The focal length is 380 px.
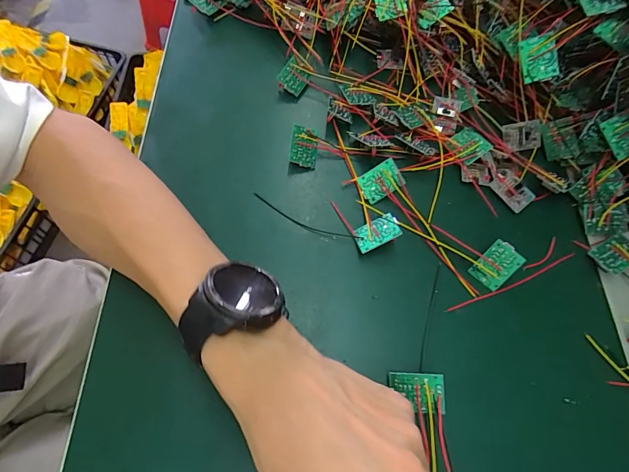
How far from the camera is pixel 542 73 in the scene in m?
0.326

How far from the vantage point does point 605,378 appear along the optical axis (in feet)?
0.939

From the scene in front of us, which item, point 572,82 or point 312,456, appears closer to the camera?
point 312,456

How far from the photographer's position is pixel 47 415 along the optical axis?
1.298 feet

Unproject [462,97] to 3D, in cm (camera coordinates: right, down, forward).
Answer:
(14.6, -13.7, 37.4)

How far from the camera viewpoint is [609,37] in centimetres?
29.6

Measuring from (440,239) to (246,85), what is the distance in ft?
0.790

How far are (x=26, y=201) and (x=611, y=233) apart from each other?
3.966ft

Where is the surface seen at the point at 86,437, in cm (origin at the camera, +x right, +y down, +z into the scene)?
(-15.1, 13.4, 25.1)

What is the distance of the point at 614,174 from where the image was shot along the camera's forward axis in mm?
341

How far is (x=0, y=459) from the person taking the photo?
335 mm

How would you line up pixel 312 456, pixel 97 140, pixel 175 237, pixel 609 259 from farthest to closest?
pixel 609 259 → pixel 97 140 → pixel 175 237 → pixel 312 456

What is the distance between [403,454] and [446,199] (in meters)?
0.220

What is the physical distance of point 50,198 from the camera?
263 mm

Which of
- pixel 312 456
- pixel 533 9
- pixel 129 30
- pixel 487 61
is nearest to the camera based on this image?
pixel 312 456

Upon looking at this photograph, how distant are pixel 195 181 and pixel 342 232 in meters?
0.135

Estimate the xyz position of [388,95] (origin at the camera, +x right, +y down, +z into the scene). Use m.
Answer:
(0.073, -0.139, 0.374)

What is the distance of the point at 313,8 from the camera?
1.310ft

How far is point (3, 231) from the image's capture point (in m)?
0.913

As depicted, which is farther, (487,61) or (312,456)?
(487,61)

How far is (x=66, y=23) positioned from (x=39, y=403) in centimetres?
161.0

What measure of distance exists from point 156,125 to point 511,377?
377 millimetres

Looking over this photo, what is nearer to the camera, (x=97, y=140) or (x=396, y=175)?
(x=97, y=140)
